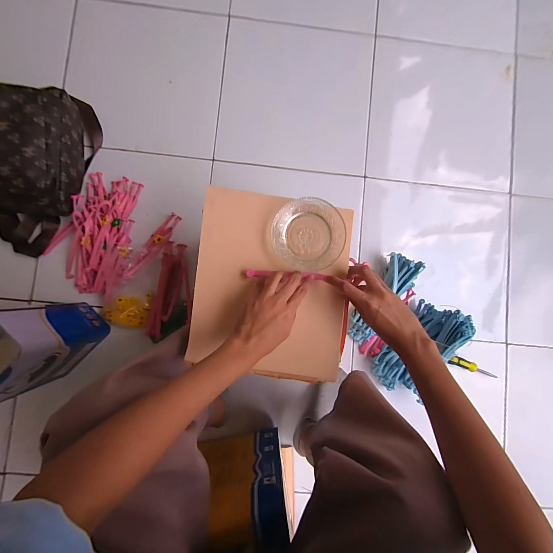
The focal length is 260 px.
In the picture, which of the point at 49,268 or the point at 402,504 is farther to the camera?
the point at 49,268

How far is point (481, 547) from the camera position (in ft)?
0.788

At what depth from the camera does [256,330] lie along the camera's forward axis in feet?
1.148

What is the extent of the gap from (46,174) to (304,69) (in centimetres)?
67.2

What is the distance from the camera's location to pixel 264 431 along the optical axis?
1.949 ft

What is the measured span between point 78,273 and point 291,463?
662 mm

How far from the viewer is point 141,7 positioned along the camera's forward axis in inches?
26.65

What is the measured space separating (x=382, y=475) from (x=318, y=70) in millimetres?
885

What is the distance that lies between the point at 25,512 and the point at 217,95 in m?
0.799

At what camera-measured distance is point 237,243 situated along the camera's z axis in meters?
0.427

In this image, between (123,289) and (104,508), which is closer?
(104,508)

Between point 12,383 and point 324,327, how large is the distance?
543 millimetres

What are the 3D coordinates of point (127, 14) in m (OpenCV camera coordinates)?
(-0.378, -0.665, 0.672)

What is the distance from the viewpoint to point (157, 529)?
304 millimetres

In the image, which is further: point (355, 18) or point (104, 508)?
point (355, 18)

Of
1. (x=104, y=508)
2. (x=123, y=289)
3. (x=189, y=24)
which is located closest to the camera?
(x=104, y=508)

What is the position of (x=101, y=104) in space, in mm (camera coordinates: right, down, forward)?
(-426, -418, 645)

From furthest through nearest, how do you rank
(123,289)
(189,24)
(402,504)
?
(189,24) → (123,289) → (402,504)

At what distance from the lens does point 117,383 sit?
0.966ft

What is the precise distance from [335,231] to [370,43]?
638mm

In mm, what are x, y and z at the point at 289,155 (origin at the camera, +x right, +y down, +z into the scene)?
(33, -322, 707)

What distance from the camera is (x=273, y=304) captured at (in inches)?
14.22

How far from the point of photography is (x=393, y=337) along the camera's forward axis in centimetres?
34.9
